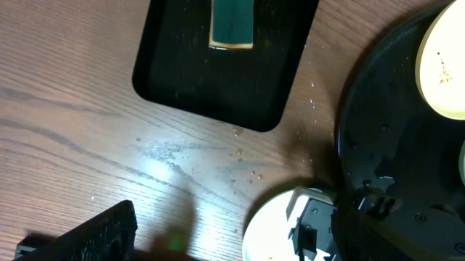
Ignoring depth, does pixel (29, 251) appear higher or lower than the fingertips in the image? lower
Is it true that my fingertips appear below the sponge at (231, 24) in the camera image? yes
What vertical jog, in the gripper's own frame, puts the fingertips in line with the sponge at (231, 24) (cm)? up: 6.3 centimetres
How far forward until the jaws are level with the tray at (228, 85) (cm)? 24.5 centimetres
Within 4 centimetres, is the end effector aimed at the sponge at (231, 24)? no
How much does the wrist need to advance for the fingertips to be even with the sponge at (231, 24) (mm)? 239 millimetres
